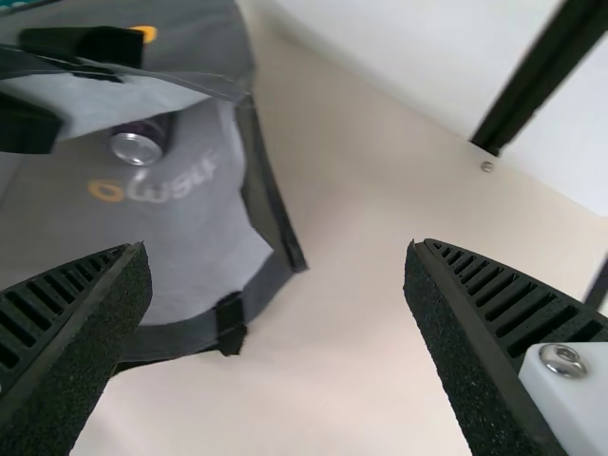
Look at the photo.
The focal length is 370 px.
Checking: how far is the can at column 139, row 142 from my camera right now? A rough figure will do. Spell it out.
forty-two centimetres
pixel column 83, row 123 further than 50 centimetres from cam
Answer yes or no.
no
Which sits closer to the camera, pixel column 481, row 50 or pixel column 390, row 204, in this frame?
pixel column 481, row 50
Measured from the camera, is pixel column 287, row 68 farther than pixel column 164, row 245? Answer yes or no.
yes
